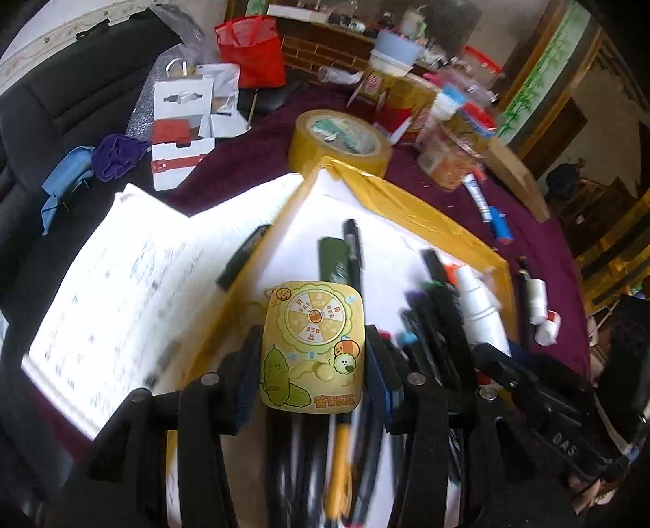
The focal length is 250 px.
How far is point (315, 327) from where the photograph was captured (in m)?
0.109

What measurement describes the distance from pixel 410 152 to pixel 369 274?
26.6 centimetres

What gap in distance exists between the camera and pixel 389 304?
192mm

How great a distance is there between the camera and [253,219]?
196mm

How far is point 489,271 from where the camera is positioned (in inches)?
9.22

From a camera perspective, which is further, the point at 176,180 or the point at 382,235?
the point at 176,180

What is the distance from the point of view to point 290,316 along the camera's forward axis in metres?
0.112

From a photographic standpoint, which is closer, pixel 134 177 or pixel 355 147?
pixel 355 147

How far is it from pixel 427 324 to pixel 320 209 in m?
0.131

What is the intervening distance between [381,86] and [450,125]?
0.395ft

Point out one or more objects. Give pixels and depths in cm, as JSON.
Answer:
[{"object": "yellow cartoon tin", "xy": [311, 345], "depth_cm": 10.5}, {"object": "tape roll", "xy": [341, 142], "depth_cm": 24.1}, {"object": "yellow-rimmed tray", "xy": [410, 202], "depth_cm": 21.7}]

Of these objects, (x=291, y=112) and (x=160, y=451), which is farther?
(x=291, y=112)

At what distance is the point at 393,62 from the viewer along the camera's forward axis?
26.6 cm

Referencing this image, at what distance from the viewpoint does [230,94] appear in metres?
0.755

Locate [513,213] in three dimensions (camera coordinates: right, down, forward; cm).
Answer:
(43.2, -11.8, 40.7)

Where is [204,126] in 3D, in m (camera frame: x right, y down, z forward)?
(-0.292, -0.376, 0.547)

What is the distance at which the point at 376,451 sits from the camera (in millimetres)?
126

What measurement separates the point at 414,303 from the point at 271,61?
0.971m
